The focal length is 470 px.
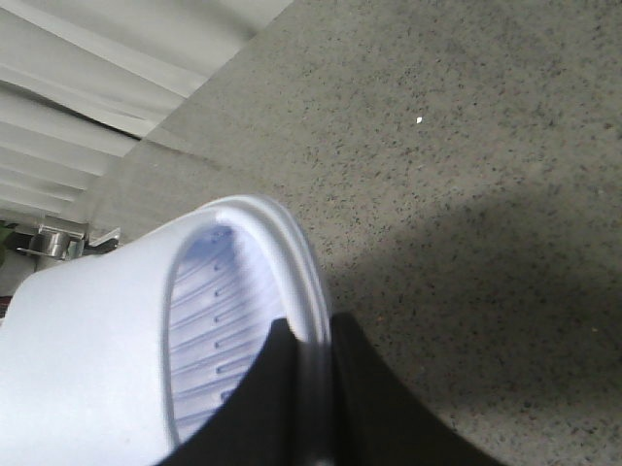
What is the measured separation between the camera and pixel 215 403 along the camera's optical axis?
15.8 centimetres

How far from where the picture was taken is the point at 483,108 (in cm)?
28.8

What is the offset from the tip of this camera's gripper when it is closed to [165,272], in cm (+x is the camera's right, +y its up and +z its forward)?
(-4.2, 1.8, 1.5)

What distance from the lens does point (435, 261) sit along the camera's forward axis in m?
0.284

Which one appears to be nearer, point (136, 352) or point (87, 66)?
point (136, 352)

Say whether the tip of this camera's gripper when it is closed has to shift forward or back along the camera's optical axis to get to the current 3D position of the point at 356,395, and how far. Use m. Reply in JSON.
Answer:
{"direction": "back", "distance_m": 0.039}

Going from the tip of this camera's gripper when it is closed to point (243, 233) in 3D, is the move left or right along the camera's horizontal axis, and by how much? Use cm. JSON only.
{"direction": "left", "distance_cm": 2.3}

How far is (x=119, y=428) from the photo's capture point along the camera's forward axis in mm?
123

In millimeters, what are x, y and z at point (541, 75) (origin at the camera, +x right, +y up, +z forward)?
(124, 81, 263)

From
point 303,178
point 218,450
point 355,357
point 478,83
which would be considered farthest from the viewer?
point 303,178

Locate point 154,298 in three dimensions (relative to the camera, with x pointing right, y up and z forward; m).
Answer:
(-0.043, -0.020, 0.129)

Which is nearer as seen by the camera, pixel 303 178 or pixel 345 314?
pixel 345 314

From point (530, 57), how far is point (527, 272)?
12.4 cm

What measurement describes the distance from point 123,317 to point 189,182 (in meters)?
0.548

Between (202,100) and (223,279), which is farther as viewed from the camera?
(202,100)

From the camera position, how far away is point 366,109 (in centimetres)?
38.1

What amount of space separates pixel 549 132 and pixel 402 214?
0.331ft

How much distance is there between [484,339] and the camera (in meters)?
0.246

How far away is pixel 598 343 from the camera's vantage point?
204 millimetres

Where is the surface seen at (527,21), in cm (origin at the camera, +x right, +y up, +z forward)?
(12.4, 11.8, 28.1)

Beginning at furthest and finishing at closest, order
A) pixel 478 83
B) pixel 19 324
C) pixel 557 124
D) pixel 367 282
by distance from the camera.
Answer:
1. pixel 367 282
2. pixel 478 83
3. pixel 557 124
4. pixel 19 324

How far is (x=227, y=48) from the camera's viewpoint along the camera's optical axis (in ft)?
2.102

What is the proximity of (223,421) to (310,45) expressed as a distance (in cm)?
46.4

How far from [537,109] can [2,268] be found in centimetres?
169.8

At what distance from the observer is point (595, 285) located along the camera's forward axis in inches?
8.32

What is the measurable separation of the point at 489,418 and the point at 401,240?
0.387 feet

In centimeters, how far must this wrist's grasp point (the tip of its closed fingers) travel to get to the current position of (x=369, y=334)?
20.0
